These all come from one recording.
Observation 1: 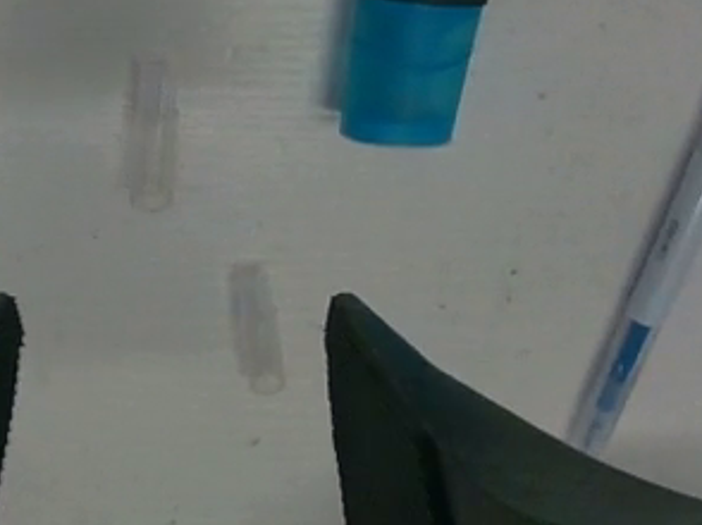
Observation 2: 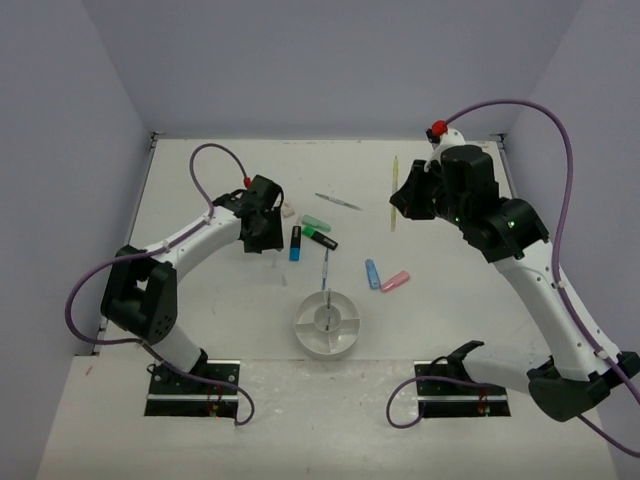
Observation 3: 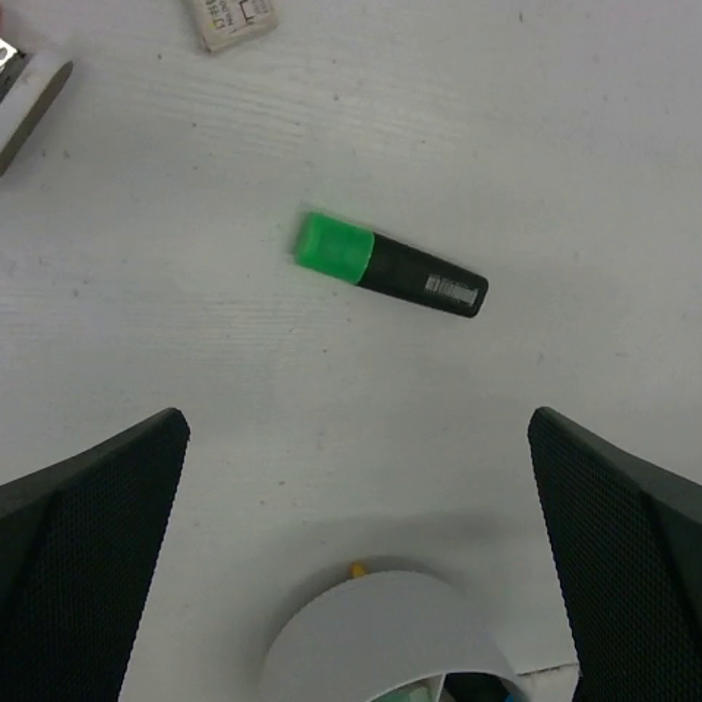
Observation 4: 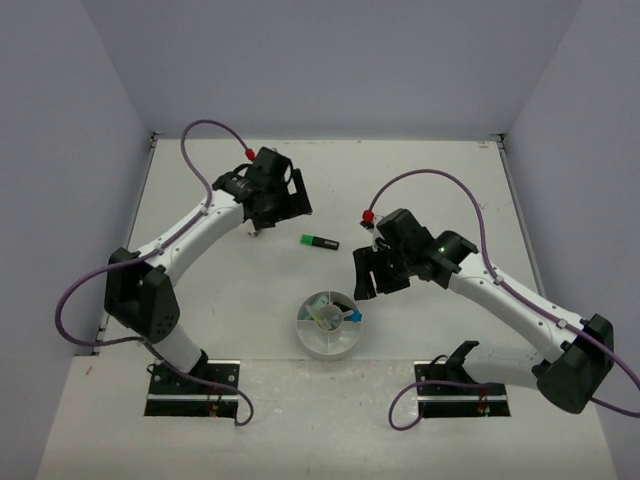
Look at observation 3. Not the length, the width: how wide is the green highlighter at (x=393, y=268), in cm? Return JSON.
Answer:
{"estimate_cm": 2.6}
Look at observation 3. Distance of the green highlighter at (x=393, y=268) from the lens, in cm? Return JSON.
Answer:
{"estimate_cm": 28.1}
